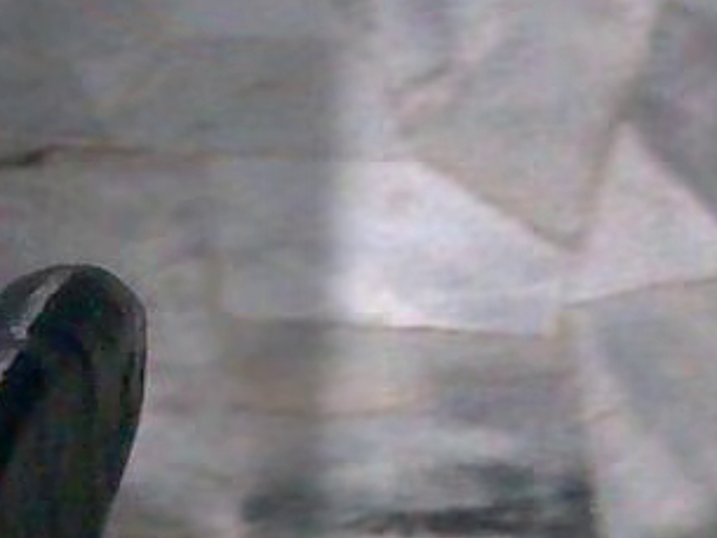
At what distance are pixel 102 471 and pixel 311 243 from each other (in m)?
0.685

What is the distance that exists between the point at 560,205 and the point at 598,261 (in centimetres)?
5.8

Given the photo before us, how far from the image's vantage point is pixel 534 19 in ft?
2.840

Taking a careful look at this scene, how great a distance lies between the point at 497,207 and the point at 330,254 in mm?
145

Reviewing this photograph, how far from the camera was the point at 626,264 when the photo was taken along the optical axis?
2.553 feet

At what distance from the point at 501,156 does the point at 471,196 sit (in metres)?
0.048

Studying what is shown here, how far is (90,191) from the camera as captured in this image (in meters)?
0.785

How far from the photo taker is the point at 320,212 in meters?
0.781

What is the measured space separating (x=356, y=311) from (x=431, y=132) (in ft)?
0.578

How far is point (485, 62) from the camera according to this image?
84.4cm

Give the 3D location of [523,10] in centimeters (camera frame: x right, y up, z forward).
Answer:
(15.1, 23.7, 86.8)

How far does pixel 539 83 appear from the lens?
83.9 cm

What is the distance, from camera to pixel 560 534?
0.681 metres

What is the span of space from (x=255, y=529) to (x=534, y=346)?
0.838 feet

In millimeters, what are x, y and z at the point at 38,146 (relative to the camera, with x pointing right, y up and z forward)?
(-265, 102, 800)

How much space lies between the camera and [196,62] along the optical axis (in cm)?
82.9

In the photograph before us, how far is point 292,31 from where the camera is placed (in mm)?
845

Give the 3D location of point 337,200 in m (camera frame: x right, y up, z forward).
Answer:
(-0.017, 0.056, 0.787)
